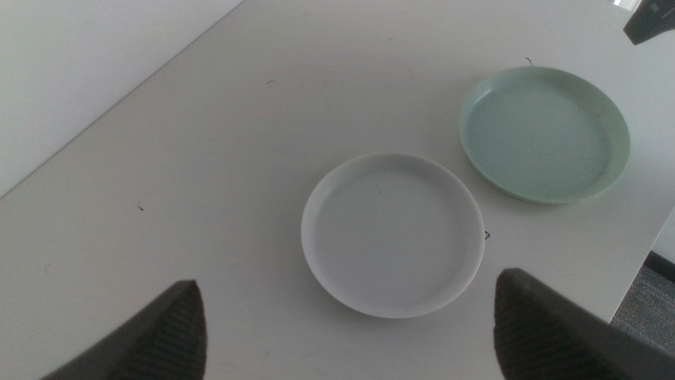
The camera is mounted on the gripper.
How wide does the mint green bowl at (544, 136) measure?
18.5 cm

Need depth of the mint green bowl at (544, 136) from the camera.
It's about 56.3 cm away.

